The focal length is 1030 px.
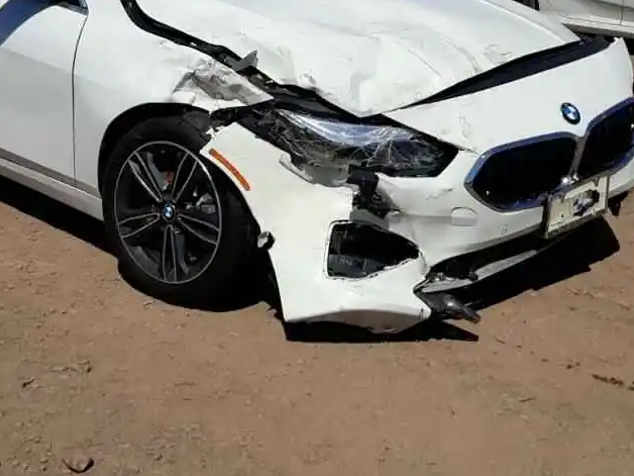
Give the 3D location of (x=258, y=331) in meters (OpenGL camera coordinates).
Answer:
(-0.21, -0.34, -3.81)

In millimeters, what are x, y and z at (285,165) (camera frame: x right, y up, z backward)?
(-106, 242, -3433)

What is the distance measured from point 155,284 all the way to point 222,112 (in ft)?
2.58

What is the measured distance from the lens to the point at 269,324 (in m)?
3.86

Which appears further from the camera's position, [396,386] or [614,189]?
[614,189]

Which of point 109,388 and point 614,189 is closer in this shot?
point 109,388

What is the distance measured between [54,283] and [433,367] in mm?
1577

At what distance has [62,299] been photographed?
13.2ft

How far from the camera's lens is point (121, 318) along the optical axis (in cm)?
389

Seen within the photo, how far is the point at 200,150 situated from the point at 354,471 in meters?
1.20

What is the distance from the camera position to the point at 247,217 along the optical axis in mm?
3579

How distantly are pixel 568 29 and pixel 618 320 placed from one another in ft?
4.23

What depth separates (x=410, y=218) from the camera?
3437 mm

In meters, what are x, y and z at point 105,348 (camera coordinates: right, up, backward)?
(-0.75, -0.39, -3.68)

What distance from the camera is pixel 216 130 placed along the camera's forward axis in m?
3.54

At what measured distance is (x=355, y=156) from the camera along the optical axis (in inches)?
134

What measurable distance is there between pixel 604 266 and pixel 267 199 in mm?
1756

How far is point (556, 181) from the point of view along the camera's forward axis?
3.80 m

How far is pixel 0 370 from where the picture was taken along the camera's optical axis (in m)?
3.53

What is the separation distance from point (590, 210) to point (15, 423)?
7.26ft
